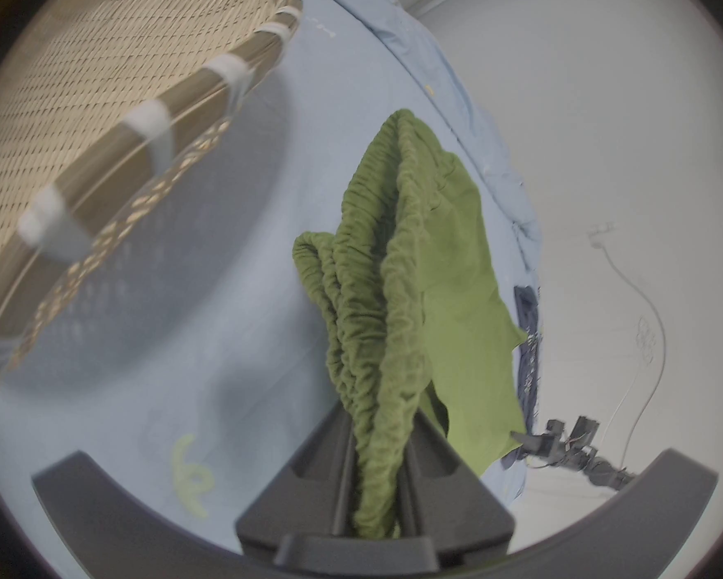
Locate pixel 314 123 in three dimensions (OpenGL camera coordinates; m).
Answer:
(-0.039, 0.132, -0.140)

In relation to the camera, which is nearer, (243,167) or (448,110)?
(243,167)

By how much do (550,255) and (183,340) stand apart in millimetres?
1546

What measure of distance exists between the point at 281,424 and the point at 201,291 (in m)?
0.081

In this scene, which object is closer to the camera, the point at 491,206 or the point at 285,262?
the point at 285,262

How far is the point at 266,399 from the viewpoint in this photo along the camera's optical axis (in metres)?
0.100

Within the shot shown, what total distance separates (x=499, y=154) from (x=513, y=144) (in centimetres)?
104.5

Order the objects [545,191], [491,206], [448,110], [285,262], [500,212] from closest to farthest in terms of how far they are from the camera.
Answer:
[285,262]
[448,110]
[491,206]
[500,212]
[545,191]

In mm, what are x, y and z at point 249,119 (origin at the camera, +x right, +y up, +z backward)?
(-74, 110, -106)

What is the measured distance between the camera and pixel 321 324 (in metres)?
0.127

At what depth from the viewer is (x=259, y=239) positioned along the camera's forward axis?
10.8 cm

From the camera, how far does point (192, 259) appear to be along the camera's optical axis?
85 millimetres

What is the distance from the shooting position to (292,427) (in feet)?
0.346

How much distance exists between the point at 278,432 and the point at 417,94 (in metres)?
0.515

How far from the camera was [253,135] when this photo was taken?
0.108 meters

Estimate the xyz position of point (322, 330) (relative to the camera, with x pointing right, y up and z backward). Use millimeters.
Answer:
(-24, -25, -127)

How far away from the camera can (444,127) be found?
35.6cm

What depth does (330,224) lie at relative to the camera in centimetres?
14.1

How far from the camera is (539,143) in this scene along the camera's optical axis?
0.965 metres

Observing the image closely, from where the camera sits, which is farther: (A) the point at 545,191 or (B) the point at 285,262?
(A) the point at 545,191

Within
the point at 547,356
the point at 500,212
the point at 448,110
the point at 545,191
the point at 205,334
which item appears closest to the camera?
the point at 205,334

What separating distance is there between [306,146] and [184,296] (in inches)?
4.93

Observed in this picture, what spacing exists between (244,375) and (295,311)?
44mm
